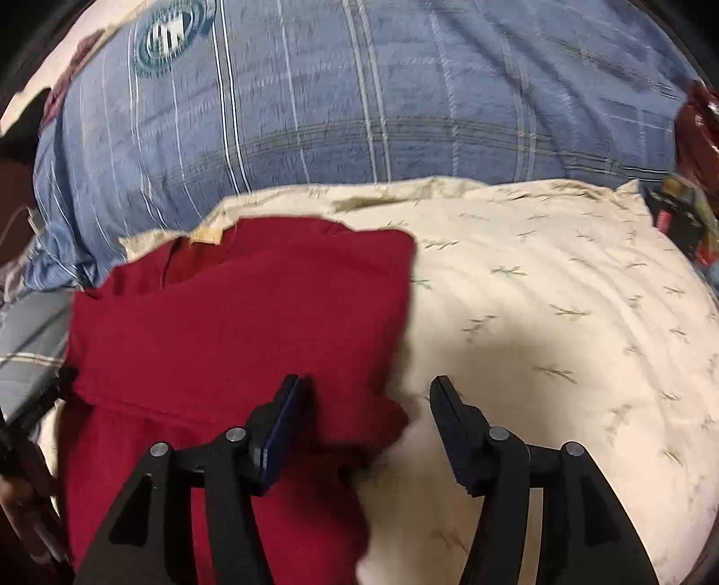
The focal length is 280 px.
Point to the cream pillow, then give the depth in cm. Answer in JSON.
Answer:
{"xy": [561, 315], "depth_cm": 13.9}

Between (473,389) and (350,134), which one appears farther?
(350,134)

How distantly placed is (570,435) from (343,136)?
29.0 cm

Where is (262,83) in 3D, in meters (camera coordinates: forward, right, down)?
(0.201, -0.104, -0.229)

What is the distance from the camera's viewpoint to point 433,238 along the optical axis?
0.200 metres

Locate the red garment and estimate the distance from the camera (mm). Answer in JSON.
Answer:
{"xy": [242, 324], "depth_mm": 147}

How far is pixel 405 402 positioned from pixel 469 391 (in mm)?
32

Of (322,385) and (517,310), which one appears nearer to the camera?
(322,385)

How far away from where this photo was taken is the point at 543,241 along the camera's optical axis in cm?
17.7

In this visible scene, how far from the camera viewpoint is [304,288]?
0.156 meters

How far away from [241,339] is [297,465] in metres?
0.075

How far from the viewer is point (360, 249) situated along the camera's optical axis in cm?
17.3

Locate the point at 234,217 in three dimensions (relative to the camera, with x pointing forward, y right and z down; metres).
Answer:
(0.260, -0.137, -0.096)

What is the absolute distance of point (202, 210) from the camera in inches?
11.04

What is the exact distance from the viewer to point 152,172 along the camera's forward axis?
0.247 metres

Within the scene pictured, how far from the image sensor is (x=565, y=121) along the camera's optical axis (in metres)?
0.180

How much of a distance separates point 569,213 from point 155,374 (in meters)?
0.361

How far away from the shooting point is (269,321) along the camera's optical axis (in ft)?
0.475

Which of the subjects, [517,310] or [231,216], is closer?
[517,310]
